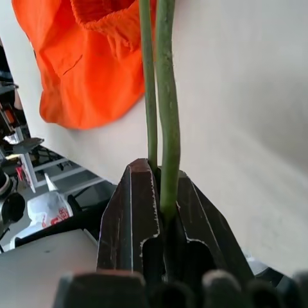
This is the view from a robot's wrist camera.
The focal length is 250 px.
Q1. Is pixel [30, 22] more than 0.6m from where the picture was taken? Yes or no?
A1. no

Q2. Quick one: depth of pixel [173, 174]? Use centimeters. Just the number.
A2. 6

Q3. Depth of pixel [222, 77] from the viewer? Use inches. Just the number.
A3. 6

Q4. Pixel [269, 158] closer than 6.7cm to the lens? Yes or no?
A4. no

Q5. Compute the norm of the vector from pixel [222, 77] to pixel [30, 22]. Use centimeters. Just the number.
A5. 29

